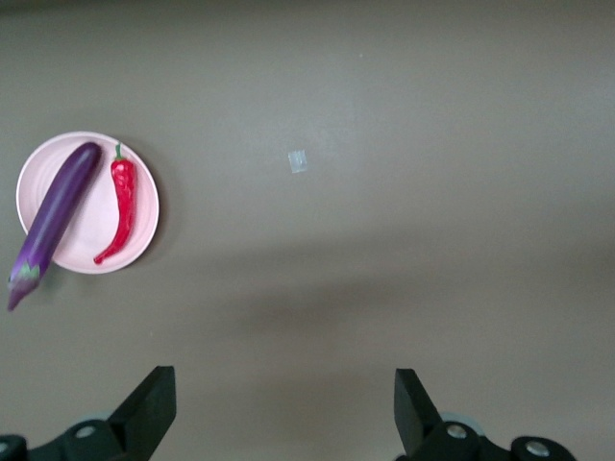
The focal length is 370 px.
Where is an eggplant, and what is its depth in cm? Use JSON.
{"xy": [64, 194], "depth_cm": 50.0}
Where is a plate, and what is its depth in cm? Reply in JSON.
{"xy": [90, 230], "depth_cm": 54.9}
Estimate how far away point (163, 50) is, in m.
0.521
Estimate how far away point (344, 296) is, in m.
0.579
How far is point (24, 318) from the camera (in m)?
0.577
